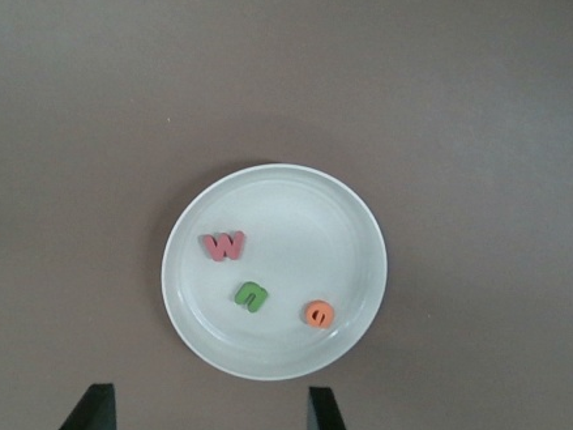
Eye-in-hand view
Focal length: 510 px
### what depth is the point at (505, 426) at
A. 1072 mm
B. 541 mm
B

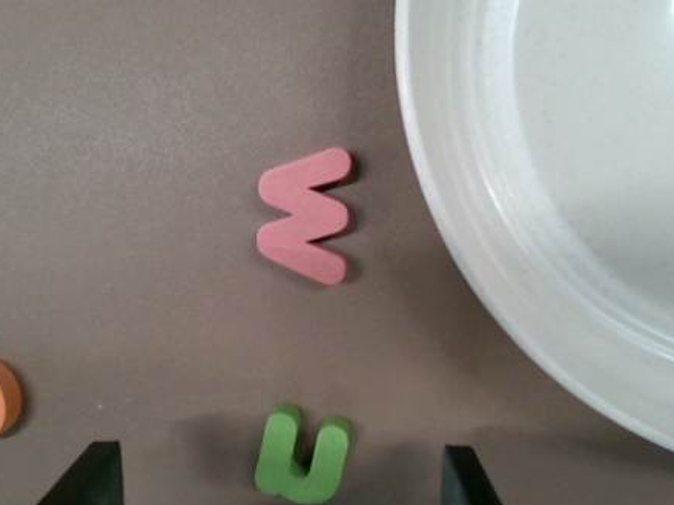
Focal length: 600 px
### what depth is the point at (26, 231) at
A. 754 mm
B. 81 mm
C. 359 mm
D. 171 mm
D

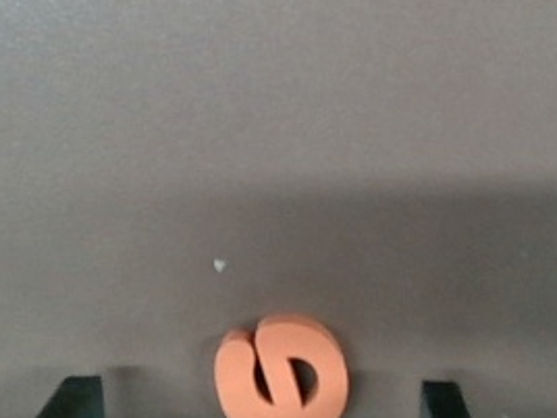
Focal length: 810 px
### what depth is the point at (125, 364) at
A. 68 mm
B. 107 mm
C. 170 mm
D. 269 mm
C

